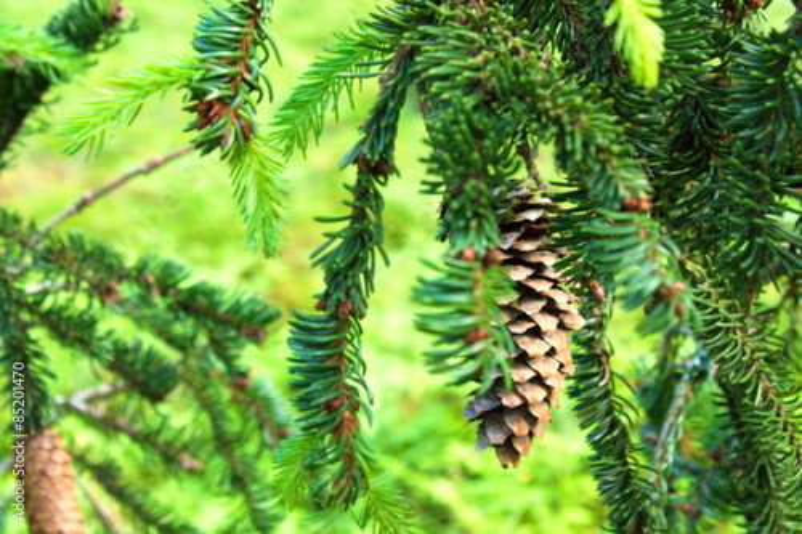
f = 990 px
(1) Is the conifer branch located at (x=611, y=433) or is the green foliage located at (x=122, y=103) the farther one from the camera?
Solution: Of the conifer branch located at (x=611, y=433) and the green foliage located at (x=122, y=103), the one sitting further away is the conifer branch.
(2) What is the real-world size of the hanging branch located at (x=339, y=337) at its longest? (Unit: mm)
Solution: Along its longest axis, the hanging branch located at (x=339, y=337) measures 210 mm.
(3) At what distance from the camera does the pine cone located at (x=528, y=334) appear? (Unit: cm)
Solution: The pine cone located at (x=528, y=334) is at a depth of 42.2 cm.
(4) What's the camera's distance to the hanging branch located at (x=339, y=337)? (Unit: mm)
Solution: The hanging branch located at (x=339, y=337) sits 407 mm from the camera.
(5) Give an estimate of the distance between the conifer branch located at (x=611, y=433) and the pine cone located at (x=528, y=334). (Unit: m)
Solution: The straight-line distance between the conifer branch located at (x=611, y=433) and the pine cone located at (x=528, y=334) is 0.084 m.
